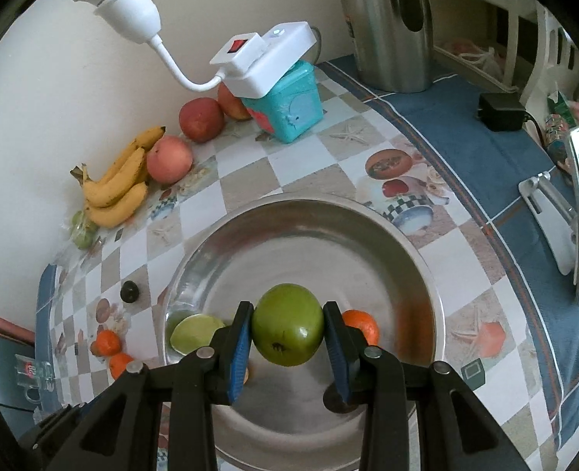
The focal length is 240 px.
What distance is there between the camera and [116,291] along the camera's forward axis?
0.905 feet

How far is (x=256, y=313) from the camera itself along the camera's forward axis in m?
0.107

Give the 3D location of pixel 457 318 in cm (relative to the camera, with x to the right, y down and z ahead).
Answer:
(13.3, 6.4, 14.4)

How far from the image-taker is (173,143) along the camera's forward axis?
288 mm

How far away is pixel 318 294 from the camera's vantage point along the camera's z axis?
19.1 cm

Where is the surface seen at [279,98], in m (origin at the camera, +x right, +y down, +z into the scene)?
(-0.010, -0.145, 0.220)

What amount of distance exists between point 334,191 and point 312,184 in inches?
1.01

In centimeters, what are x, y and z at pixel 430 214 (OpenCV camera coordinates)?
(12.7, -2.1, 18.7)

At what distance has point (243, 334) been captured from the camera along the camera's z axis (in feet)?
0.308

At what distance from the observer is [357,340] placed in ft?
0.279

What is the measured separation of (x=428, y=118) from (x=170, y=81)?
1.336 feet

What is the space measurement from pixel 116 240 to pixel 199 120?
0.238 meters

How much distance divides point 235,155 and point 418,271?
26.2 centimetres

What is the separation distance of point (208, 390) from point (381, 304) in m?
0.147

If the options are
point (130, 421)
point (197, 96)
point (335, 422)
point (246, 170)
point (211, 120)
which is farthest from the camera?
point (197, 96)

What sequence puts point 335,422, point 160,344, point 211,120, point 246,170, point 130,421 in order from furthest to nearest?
point 211,120, point 246,170, point 160,344, point 335,422, point 130,421

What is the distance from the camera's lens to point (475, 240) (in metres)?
0.163

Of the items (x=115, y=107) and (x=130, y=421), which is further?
(x=115, y=107)

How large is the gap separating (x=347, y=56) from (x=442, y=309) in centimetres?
45.8

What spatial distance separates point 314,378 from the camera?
0.528 feet

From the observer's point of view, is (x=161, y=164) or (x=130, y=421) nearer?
(x=130, y=421)

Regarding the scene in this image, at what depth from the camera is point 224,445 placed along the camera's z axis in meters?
0.129
